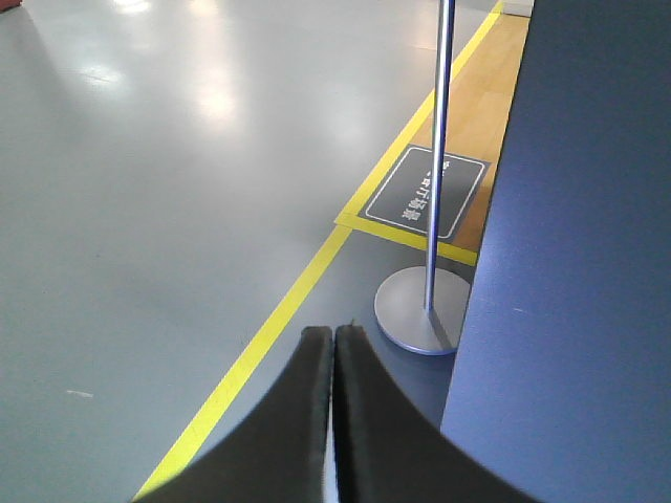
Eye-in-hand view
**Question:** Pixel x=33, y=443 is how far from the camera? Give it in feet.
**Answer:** about 3.8 feet

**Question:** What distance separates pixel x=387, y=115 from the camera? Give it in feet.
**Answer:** about 6.8 feet

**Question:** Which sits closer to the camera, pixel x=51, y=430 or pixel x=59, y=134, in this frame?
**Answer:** pixel x=51, y=430

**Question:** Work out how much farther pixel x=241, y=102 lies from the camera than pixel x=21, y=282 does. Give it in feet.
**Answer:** about 2.3 feet

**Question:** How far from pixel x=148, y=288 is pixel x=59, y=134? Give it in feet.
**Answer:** about 3.4 feet

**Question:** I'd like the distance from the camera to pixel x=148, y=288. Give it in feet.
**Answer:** about 4.8 feet

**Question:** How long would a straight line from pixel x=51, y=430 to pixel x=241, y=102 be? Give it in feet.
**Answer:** about 4.8 feet

